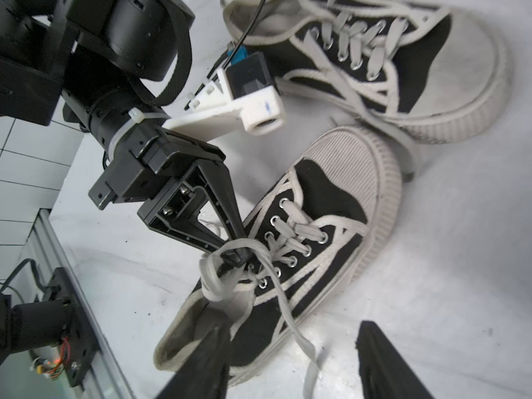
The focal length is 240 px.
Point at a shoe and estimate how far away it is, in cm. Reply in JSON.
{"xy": [413, 58], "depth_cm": 17.5}
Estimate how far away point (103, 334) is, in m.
0.352
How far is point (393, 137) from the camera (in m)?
0.183
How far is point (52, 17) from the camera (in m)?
0.156
